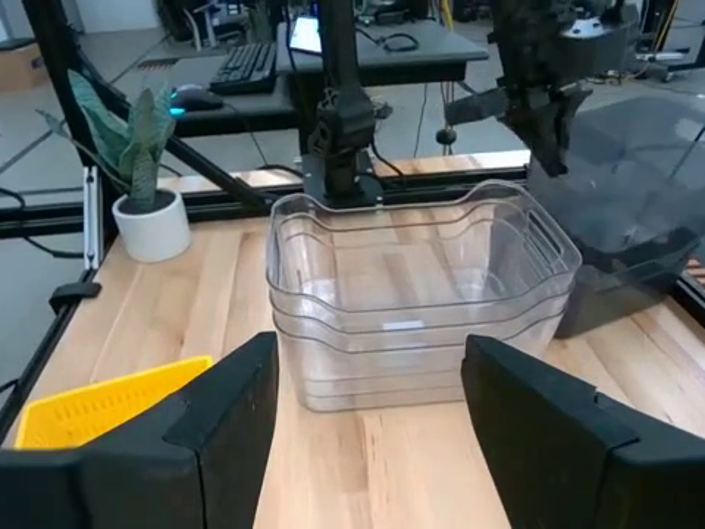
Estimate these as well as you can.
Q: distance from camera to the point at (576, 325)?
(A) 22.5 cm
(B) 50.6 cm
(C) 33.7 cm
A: B
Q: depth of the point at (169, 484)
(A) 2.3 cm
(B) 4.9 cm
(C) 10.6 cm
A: B
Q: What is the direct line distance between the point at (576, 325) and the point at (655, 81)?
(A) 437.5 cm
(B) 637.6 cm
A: A
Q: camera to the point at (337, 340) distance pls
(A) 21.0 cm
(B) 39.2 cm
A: B
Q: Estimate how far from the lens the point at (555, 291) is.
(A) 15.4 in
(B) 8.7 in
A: A
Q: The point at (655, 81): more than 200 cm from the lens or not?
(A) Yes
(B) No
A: A
